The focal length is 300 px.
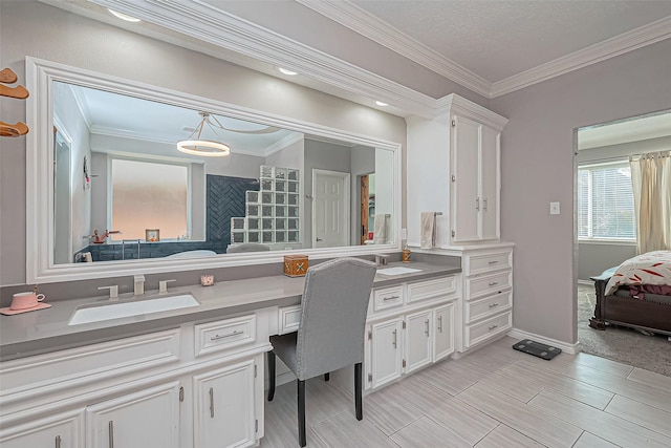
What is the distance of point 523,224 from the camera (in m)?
3.08

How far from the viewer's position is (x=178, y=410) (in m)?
1.30

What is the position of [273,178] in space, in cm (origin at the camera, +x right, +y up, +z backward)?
(-47, 34, -223)

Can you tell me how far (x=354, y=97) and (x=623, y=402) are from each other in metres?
2.89

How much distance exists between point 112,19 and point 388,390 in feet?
9.24

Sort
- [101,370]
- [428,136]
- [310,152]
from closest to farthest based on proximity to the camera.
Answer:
[101,370], [310,152], [428,136]

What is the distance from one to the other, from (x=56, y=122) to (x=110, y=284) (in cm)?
86

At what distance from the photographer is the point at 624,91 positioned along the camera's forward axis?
247 cm

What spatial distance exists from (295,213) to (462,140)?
5.67 ft

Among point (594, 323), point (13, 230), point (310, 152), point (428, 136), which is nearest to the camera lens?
point (13, 230)

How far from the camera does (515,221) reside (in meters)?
3.14

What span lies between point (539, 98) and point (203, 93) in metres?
3.09

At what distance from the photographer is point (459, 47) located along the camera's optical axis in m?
2.57

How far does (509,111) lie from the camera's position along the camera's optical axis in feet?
10.5

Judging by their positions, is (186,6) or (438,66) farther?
(438,66)

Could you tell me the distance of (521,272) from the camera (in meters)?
3.10

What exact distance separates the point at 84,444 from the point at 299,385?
90 centimetres

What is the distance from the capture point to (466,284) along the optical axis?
262cm

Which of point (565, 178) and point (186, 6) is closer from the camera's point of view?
point (186, 6)

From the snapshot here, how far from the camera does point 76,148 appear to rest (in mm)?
1562

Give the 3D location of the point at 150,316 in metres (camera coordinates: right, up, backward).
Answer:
(-0.76, -0.38, -1.22)

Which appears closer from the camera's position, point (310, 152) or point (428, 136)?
point (310, 152)

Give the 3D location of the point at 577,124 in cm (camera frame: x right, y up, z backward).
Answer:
(221, 91, -272)
